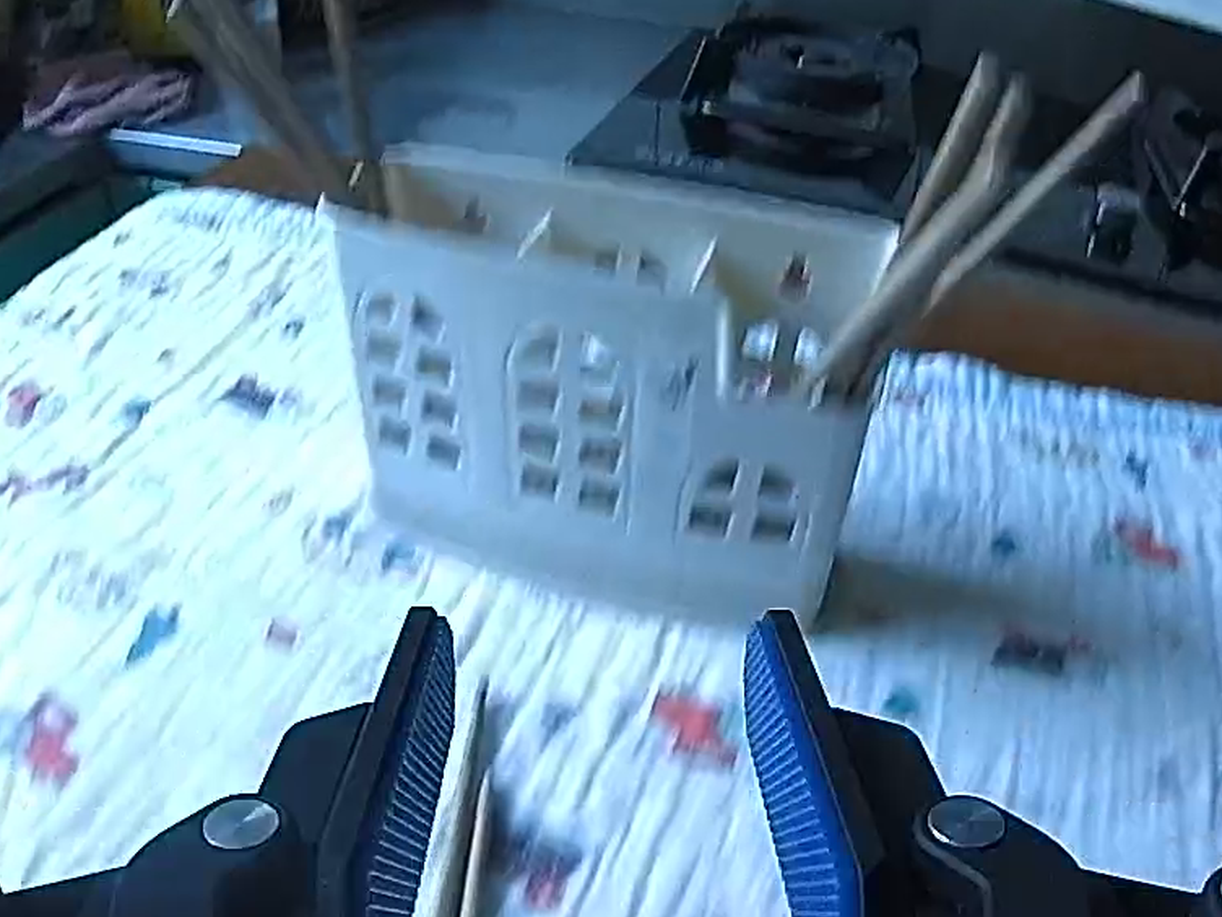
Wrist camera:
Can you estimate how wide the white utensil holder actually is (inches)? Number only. 7
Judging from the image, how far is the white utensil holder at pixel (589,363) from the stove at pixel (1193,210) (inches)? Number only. 27
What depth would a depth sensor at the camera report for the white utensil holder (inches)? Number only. 13
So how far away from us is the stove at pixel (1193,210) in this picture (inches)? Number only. 29
